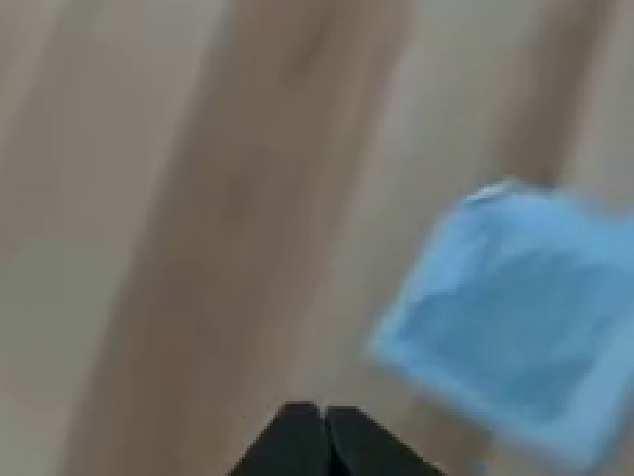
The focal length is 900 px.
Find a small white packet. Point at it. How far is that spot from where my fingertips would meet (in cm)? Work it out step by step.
Where the fingertips would meet: at (334, 461), depth ≈ 11.0 cm
Small white packet: at (532, 318), depth ≈ 18.6 cm
Forward = object depth - fingertip depth = 18.6 - 11.0 = 7.6 cm
Right of the fingertips ≈ 4.8 cm
Down from the fingertips ≈ -1.6 cm
Total distance = sqrt(forward^2 + right^2 + down^2) = sqrt(7.6^2 + 4.8^2 + (-1.6)^2) = 9.1 cm
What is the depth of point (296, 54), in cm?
21.5
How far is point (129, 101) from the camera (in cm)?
22.1
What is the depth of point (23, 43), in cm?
23.2
